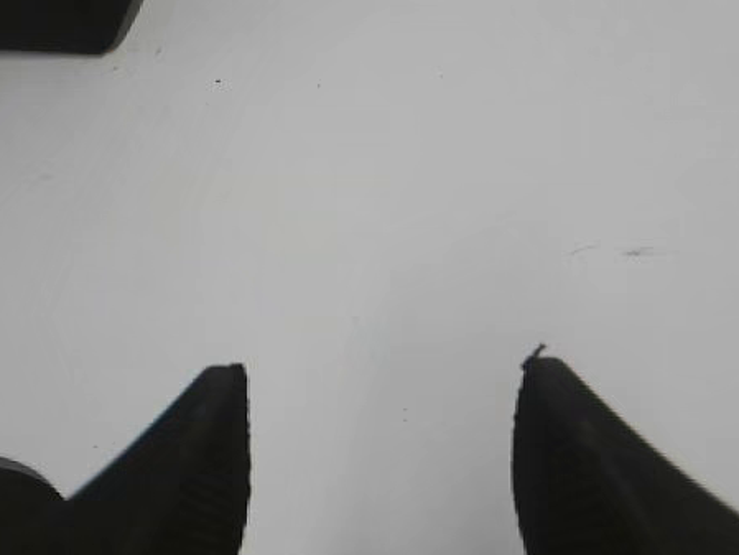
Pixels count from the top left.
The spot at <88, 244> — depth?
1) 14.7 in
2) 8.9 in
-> 1
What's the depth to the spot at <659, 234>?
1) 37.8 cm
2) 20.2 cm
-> 1
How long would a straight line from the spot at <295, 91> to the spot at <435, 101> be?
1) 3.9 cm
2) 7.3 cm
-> 2
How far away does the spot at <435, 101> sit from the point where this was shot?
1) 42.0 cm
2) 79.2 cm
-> 1
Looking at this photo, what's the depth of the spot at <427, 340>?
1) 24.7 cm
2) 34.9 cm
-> 2
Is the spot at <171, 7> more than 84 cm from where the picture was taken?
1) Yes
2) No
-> 2
